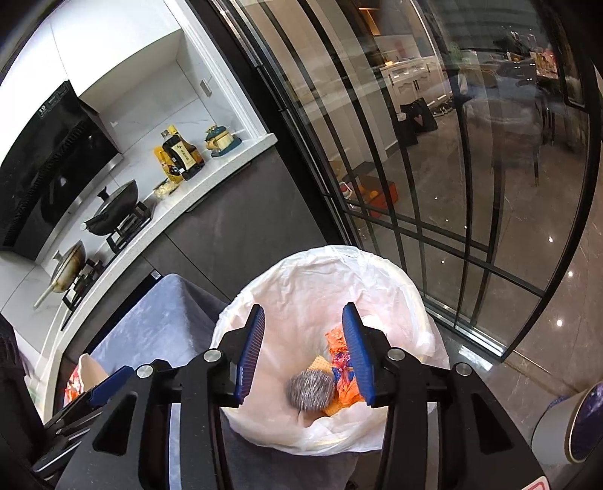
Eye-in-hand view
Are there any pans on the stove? Yes, there are pans on the stove.
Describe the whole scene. A two-fingered gripper is held over a bin with a white liner that has a few bits of rubbish inside. Beside it is a cloth-covered surface, and behind that a kitchen counter with a stove, pans and bottles. A black-framed glass door on the right shows another room with a shiny floor.
If I'm looking through this camera, how far away is the steel wool scourer at x=311, y=390? Answer in millimeters. 314 mm
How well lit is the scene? Brightly lit overall
Say how much deeper the spot at x=485, y=318 sits than the white bag at x=286, y=287. Answer in millimeters. 236 mm
